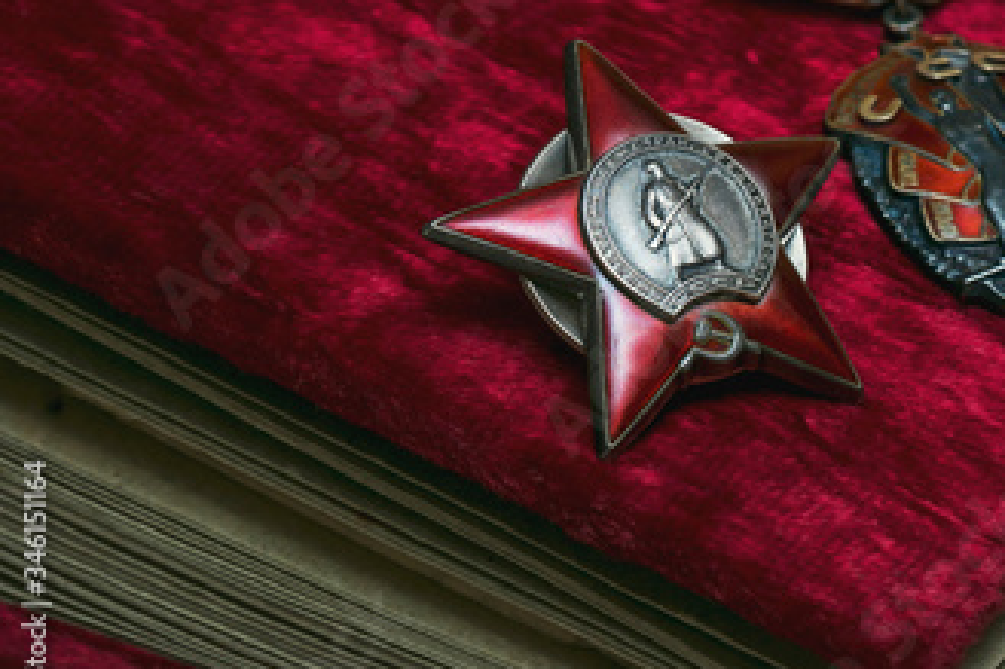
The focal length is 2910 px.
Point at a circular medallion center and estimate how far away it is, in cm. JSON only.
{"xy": [679, 224], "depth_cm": 32.2}
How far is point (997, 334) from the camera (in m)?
0.345
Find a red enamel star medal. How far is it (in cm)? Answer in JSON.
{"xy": [661, 252], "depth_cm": 32.0}
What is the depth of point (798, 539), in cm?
31.9
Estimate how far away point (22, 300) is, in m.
0.333
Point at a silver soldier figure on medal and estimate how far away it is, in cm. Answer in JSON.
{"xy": [679, 221], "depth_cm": 32.3}
